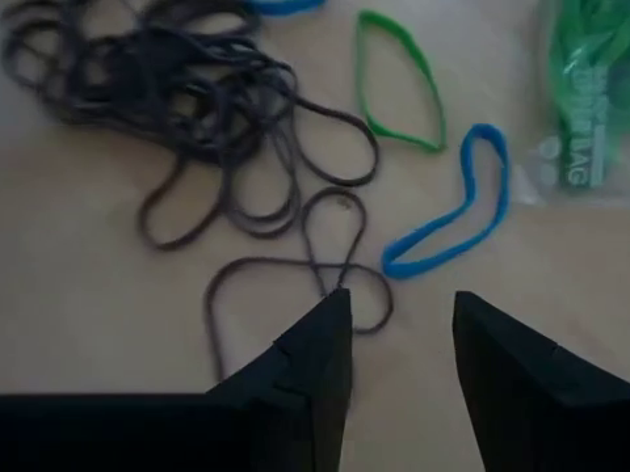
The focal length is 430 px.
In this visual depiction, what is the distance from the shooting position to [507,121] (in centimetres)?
17.4

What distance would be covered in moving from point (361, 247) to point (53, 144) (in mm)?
136

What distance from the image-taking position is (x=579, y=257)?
0.500ft

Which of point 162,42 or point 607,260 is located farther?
point 162,42

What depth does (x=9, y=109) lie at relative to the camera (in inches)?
7.74

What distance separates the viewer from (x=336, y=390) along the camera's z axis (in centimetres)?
8.0

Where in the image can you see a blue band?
(503, 194)

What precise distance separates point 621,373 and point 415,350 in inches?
2.84

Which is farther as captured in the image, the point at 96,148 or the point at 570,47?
the point at 96,148

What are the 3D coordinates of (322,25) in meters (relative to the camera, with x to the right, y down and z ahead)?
(0.004, -0.098, 0.200)

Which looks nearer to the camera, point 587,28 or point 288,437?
point 288,437

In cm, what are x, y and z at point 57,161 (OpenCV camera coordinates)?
(-10.5, -3.0, 18.6)

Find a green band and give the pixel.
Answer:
[402,79]

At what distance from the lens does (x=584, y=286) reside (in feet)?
0.488

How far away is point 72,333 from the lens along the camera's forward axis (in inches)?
6.30

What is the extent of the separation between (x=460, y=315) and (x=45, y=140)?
0.184 metres

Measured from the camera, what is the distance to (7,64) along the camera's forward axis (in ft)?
0.673

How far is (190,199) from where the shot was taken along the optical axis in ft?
0.571

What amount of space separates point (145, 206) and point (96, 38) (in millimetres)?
92
